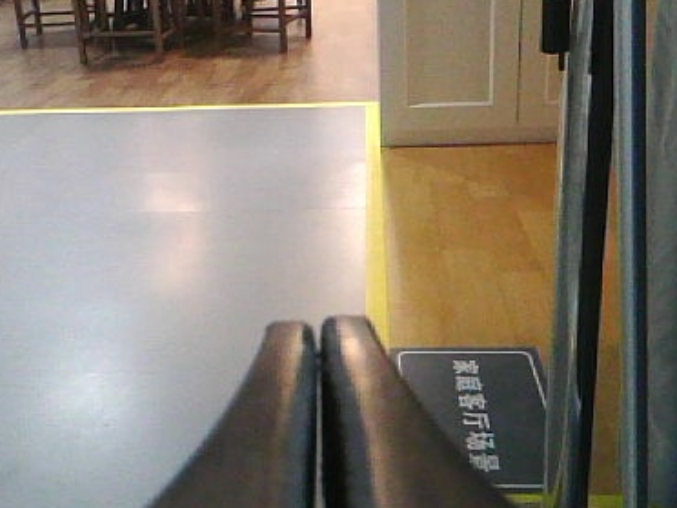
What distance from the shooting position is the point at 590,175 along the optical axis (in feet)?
3.286

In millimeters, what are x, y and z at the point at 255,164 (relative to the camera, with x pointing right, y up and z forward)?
(-290, 311, 3122)

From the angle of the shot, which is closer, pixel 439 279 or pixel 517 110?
pixel 439 279

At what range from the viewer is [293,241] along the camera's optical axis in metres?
2.523

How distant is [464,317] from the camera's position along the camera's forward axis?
2.090 m

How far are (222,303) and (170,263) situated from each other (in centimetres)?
29.9

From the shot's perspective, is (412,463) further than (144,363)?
No

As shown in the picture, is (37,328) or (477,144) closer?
(37,328)

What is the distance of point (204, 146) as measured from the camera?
3320mm

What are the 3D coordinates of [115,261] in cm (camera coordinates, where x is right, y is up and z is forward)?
(-60.9, -1.9, 246.3)

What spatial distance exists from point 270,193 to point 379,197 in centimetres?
35.3

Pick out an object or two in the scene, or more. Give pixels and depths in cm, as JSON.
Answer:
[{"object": "dark floor sign", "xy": [474, 419], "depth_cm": 174.7}]

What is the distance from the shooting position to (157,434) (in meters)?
1.750

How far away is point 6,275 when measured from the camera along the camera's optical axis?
240.9cm

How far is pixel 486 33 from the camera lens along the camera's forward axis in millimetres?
3105

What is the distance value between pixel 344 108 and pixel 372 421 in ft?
11.921

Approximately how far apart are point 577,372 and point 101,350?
4.026 ft

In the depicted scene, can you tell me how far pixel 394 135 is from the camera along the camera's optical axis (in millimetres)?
3277
